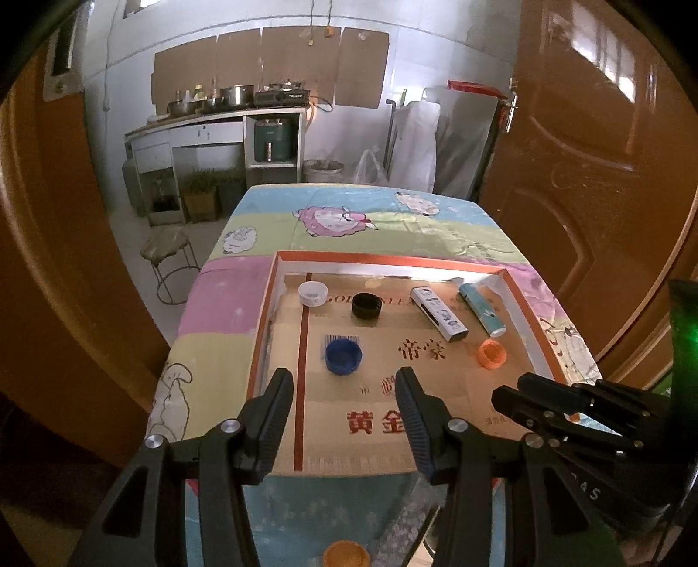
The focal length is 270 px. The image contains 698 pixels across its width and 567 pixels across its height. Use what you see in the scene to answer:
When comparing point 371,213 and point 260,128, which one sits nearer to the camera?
point 371,213

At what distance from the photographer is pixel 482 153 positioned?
96.3 cm

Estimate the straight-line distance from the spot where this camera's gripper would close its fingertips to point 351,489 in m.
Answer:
0.103

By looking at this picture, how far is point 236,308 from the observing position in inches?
10.48

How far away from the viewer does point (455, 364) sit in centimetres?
23.7

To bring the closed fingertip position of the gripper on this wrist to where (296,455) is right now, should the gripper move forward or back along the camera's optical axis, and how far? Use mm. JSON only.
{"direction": "forward", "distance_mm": 43}

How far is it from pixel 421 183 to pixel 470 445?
1.457 metres

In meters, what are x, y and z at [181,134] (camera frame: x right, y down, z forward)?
(-0.979, -1.009, 1.126)

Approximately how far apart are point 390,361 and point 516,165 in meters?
0.948

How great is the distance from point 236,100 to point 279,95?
289 mm

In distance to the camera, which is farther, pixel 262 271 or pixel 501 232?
pixel 501 232

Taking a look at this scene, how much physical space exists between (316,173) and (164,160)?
102.5 cm

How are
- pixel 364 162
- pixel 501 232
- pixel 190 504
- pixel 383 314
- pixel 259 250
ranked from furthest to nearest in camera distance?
pixel 364 162 → pixel 501 232 → pixel 259 250 → pixel 383 314 → pixel 190 504

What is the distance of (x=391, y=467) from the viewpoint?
6.80 inches

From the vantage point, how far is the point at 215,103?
1.075 m

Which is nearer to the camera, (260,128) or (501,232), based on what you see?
(501,232)

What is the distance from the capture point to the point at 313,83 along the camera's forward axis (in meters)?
1.389

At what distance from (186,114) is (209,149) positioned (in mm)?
374

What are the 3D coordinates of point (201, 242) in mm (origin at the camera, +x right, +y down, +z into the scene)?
(-870, -374, 1420)

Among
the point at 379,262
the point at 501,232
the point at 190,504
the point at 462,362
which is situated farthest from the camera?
the point at 501,232

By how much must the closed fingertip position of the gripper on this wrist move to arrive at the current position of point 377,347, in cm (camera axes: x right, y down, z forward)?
(2.9, 0.4, 11.3)

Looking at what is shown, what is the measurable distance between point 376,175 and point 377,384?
121.4 centimetres

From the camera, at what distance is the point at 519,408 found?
5.06 inches

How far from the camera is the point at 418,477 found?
0.167m

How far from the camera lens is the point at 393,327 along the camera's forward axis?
261 millimetres

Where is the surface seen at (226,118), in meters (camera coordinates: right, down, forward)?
(-0.681, -1.064, 1.142)

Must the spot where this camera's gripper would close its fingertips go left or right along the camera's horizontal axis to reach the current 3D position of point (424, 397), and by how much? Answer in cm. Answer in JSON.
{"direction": "right", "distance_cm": 2.9}
